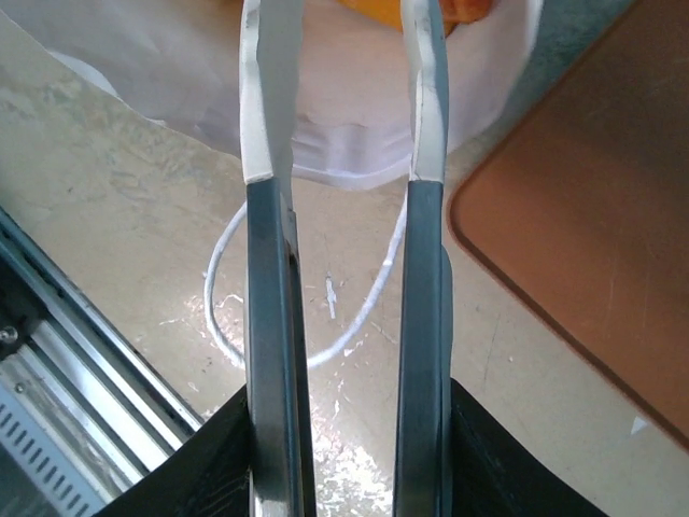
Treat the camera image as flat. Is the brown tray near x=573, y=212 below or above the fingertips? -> above
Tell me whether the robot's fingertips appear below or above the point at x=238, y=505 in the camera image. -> above
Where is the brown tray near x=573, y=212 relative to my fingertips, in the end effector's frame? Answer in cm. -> 16.4 cm right / 4.2 cm down / 22.2 cm forward
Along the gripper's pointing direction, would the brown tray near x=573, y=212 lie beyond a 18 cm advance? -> yes
